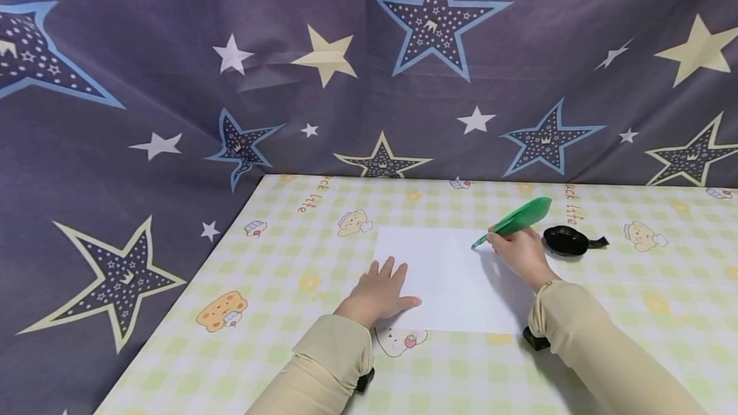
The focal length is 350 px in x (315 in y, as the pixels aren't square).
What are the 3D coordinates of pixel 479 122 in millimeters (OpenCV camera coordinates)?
(193, -166, 591)

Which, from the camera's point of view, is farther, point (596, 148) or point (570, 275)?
point (596, 148)

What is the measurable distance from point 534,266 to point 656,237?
1.052ft

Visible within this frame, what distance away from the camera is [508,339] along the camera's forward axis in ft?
1.504

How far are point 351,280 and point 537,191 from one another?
419 millimetres

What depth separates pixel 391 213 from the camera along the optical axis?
26.54 inches

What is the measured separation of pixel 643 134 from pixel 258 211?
75.3 cm

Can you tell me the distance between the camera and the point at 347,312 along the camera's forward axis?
413 millimetres

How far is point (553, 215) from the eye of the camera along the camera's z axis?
629 mm

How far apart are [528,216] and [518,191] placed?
9.63 inches

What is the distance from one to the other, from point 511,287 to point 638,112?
426 millimetres

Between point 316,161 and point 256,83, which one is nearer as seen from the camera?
point 256,83

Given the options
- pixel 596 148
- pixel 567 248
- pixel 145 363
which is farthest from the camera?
pixel 596 148

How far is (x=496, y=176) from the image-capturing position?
72.0 cm

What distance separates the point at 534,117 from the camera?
588mm

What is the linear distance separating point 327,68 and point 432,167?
0.944 ft

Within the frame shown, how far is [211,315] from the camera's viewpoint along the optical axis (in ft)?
1.783

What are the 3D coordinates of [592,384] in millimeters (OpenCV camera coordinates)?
(224, 198, 339)

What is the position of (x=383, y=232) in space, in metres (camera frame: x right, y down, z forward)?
(0.027, 0.050, 0.637)

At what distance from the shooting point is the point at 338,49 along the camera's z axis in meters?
0.585

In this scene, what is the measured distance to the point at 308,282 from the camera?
56.9 centimetres

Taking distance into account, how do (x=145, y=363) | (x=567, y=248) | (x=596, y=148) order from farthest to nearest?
(x=596, y=148)
(x=567, y=248)
(x=145, y=363)

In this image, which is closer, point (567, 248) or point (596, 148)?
point (567, 248)
